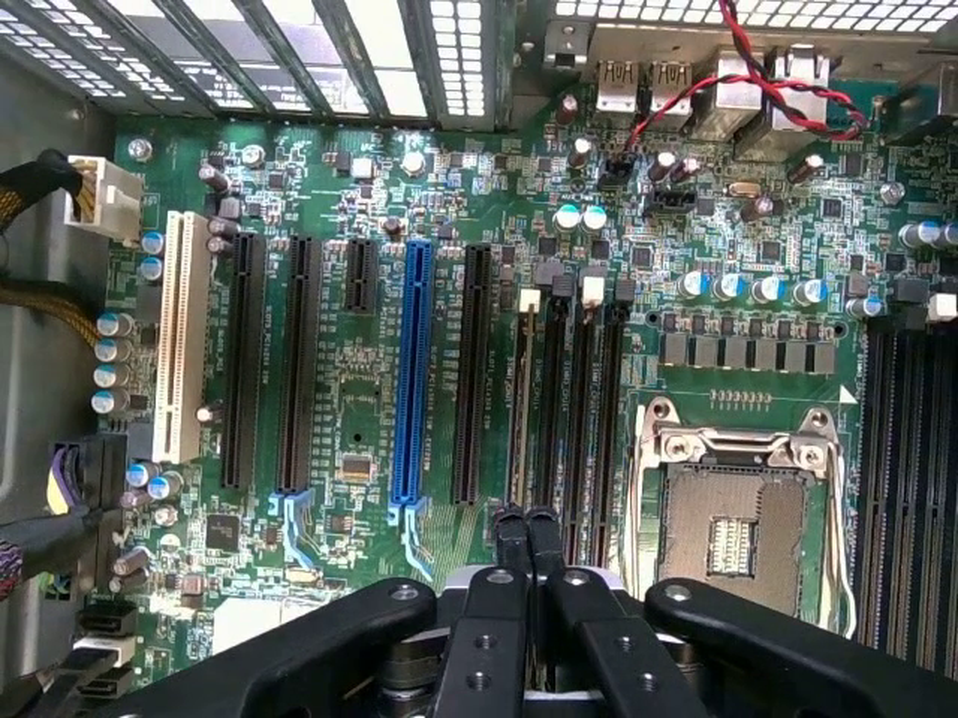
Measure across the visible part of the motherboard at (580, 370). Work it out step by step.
Actual span ≈ 27.1 cm
Endpoints: (95, 404), (866, 351)
Span in pixels = √((866 − 95)² + (404 − 351)²) = 773 px
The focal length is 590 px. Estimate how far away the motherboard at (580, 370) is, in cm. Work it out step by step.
Depth = focal length × actual span ÷ span in pixels = 590 × 27.1 ÷ 773 = 20.7 cm
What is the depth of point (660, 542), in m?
0.207
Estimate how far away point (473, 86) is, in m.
0.176
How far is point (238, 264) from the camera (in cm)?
20.1
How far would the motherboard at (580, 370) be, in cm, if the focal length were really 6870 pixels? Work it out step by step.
Depth = focal length × actual span ÷ span in pixels = 6870 × 27.1 ÷ 773 = 240.8 cm
